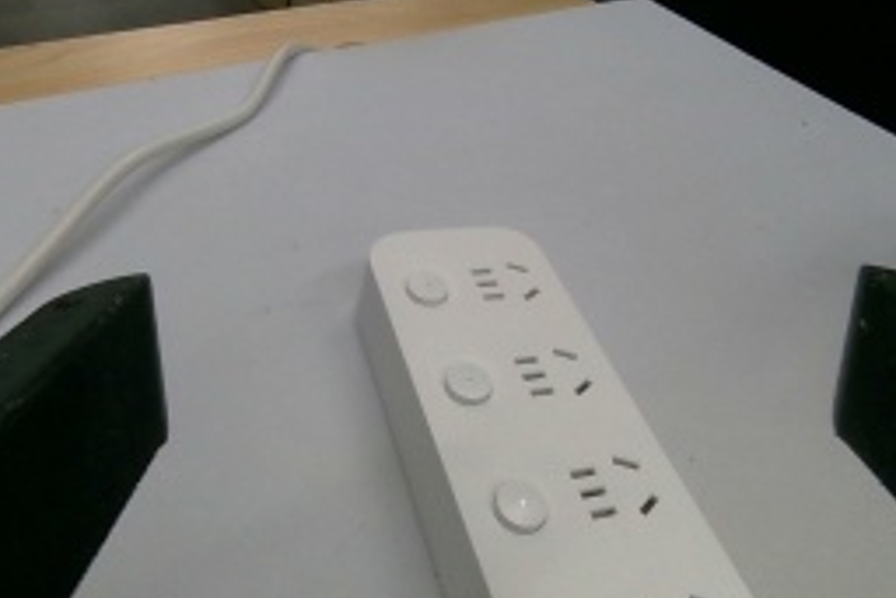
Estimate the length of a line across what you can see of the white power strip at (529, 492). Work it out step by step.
Real size ≈ 7.2 cm
Opposite edges: (430, 552), (643, 424)
Size in the image = √((643 - 430)² + (552 - 424)²) = 249 px
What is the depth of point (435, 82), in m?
0.426
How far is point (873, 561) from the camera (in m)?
0.236
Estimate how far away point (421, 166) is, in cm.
36.1
